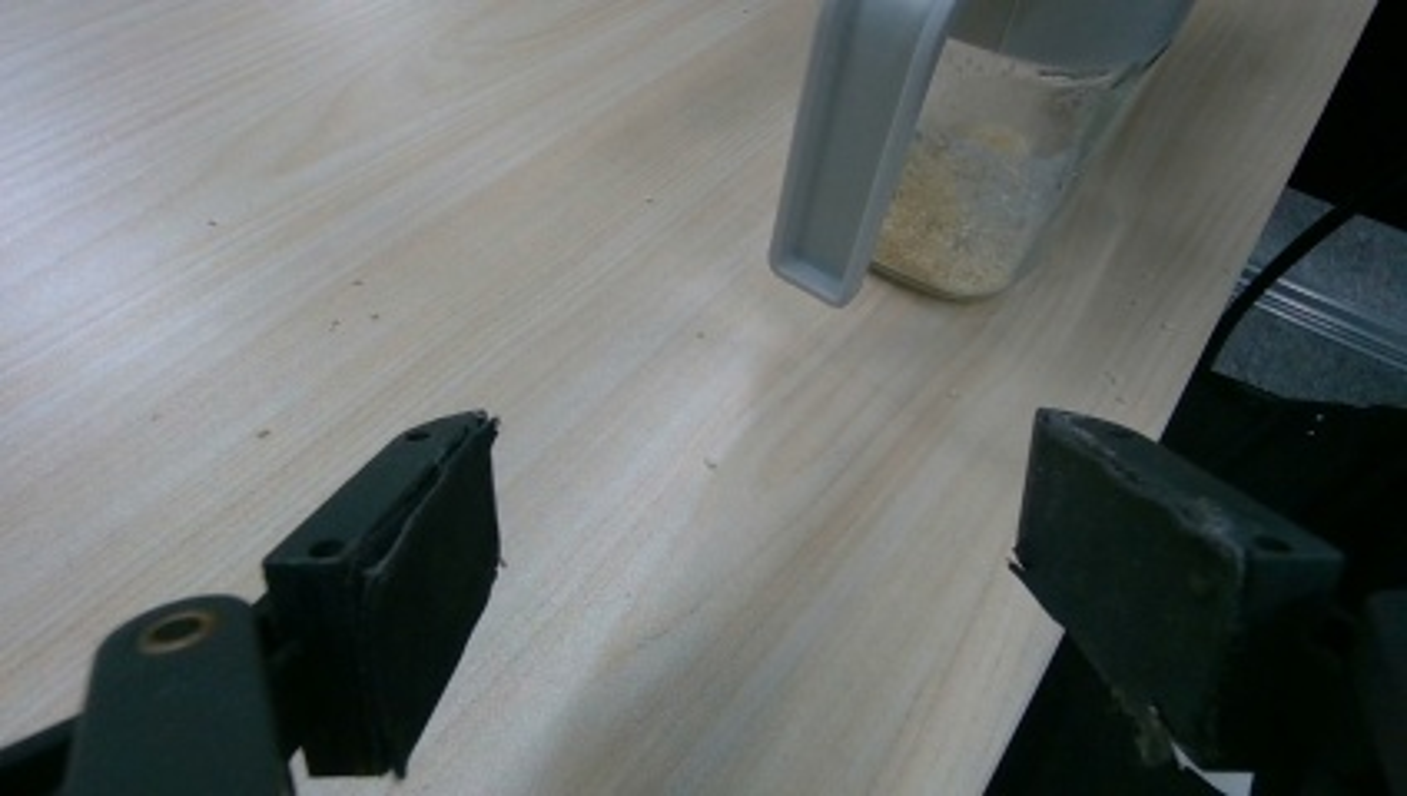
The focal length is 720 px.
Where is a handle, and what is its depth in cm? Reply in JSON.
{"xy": [877, 44], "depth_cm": 12.6}
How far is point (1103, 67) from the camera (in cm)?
14.1
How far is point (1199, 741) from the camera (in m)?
0.066
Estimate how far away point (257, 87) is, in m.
0.239
